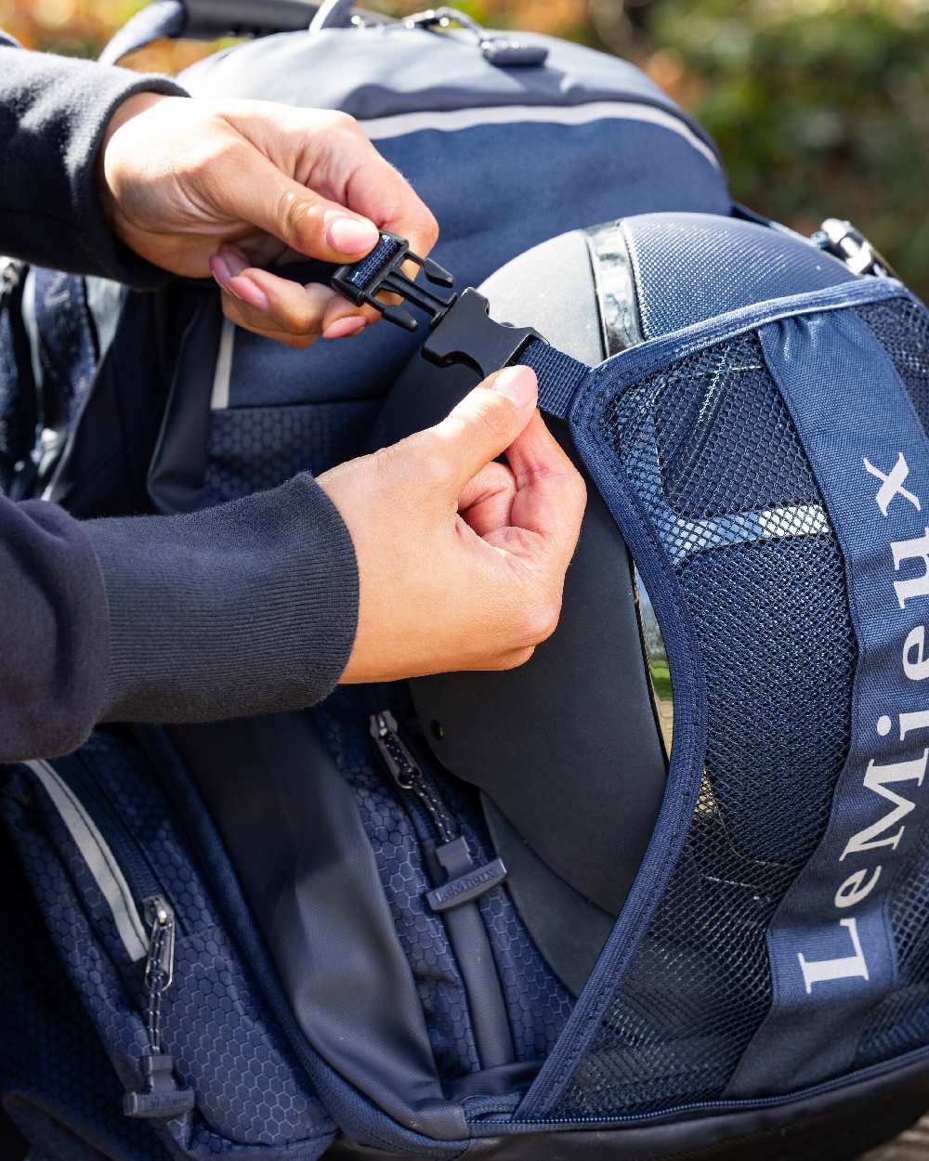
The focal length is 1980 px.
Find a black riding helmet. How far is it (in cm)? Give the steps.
Position in the image: (607, 632)
Opposite edges: (554, 969), (641, 219)
Apparent span = sqrt((641 - 554)**2 + (969 - 219)**2) = 755 px
Actual span ~ 30.4 cm
Depth = focal length * actual span / apparent span = 1980 * 30.4 / 755 = 79.7 cm
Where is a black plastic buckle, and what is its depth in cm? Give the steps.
Position in the image: (441, 307)
Opposite edges: (342, 266), (518, 357)
Apparent span = sqrt((518 - 342)**2 + (357 - 266)**2) = 198 px
Actual span ~ 7.7 cm
Depth = focal length * actual span / apparent span = 1980 * 7.7 / 198 = 77.0 cm
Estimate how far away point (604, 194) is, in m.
0.886
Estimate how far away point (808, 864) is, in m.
0.780
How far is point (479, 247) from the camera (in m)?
0.865
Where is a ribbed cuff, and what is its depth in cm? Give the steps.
Position in the image: (228, 607)
Opposite edges: (111, 654), (353, 556)
Apparent span = sqrt((353 - 111)**2 + (654 - 556)**2) = 261 px
Actual span ~ 9.0 cm
Depth = focal length * actual span / apparent span = 1980 * 9.0 / 261 = 68.3 cm
